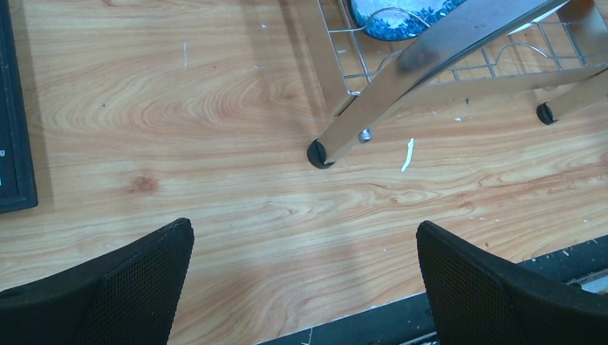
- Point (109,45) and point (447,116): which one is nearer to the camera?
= point (109,45)
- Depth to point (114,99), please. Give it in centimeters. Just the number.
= 25.5
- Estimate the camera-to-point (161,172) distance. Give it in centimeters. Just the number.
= 25.1
